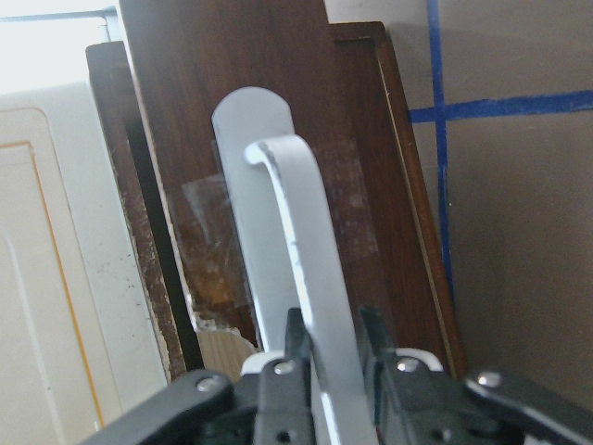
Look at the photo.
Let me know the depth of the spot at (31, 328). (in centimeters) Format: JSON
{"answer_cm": 23.6}
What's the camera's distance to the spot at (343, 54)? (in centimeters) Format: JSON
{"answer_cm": 30.7}
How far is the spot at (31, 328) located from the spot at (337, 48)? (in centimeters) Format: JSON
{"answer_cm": 26.0}
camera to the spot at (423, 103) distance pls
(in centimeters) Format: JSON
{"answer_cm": 30.6}
